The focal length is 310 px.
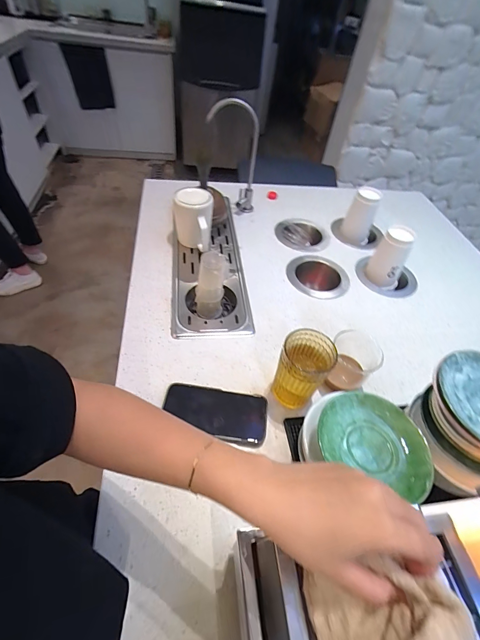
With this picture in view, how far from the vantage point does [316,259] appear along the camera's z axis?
2.520 ft

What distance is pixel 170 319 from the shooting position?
0.61m

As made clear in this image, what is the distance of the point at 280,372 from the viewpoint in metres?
0.46

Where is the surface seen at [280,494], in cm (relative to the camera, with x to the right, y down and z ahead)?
(2.8, 12.1, 21.7)

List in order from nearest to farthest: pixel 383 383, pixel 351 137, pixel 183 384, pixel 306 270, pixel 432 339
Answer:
pixel 183 384 → pixel 383 383 → pixel 432 339 → pixel 306 270 → pixel 351 137

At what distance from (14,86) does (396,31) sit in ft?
6.79

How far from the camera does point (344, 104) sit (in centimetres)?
147.7

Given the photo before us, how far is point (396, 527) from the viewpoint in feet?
0.65

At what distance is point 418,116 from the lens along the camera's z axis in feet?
4.60

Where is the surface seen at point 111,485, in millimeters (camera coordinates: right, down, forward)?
(-171, 220, 415)

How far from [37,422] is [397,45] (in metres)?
1.69

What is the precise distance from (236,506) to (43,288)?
1.66 m

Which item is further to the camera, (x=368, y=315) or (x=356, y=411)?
(x=368, y=315)

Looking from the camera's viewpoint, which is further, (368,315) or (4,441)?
(368,315)

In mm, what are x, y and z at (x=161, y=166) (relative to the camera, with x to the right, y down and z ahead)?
(-604, -1186, 2415)

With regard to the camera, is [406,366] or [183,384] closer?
[183,384]

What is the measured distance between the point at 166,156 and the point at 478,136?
1955 mm

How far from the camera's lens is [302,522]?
0.21 metres

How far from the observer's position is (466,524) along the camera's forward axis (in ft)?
1.07

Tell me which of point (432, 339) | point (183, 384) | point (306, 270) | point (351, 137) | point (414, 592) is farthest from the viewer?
point (351, 137)

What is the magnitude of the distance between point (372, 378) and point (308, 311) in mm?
179

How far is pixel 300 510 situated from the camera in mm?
211

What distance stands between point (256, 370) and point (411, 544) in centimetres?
37.3
